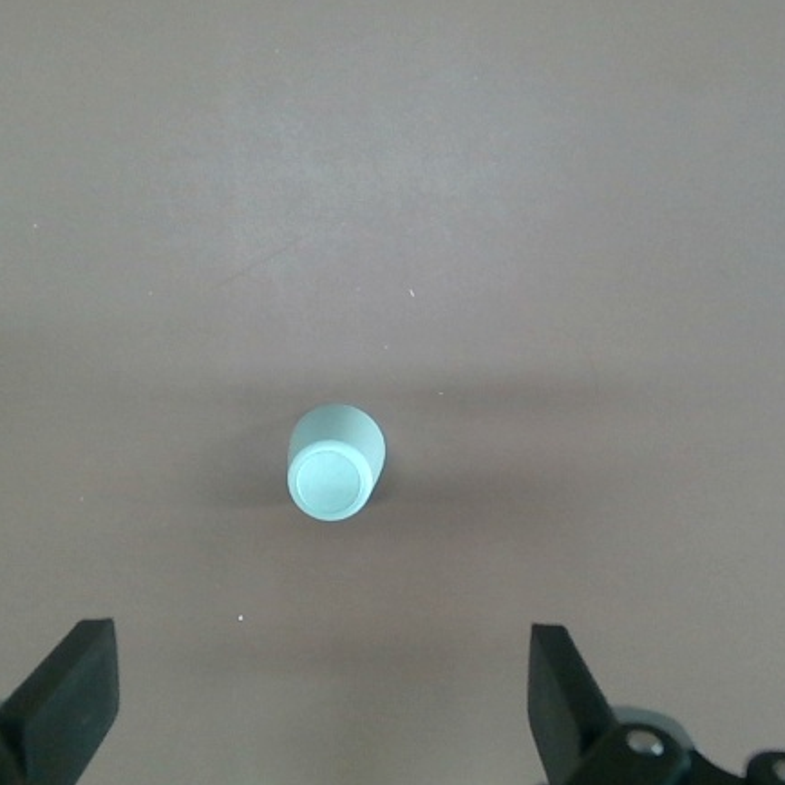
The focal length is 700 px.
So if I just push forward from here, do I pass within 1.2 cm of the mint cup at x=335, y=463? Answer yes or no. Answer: no
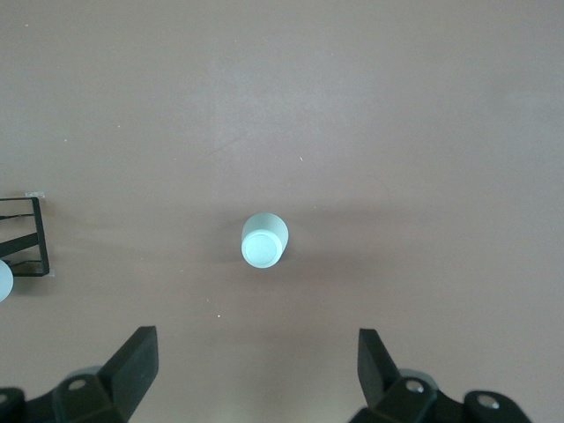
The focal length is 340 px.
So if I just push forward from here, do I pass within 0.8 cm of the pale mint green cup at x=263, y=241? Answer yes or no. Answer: no
